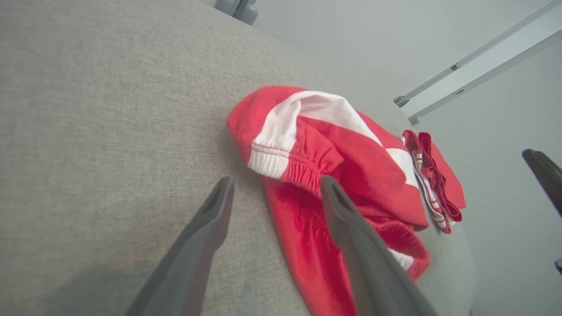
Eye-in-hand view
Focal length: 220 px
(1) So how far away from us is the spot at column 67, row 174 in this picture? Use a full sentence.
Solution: Relative to the camera, the spot at column 67, row 174 sits at a depth of 10.1 cm.
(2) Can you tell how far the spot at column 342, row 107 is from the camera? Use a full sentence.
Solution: The depth of the spot at column 342, row 107 is 15.4 cm.
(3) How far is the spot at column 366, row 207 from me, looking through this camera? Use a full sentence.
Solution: The depth of the spot at column 366, row 207 is 16.4 cm.
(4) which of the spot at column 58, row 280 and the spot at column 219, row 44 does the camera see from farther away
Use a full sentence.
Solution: Of the spot at column 58, row 280 and the spot at column 219, row 44, the one farther from the camera is the spot at column 219, row 44.
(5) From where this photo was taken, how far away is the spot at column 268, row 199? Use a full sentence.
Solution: The picture puts the spot at column 268, row 199 at a depth of 16.2 cm.
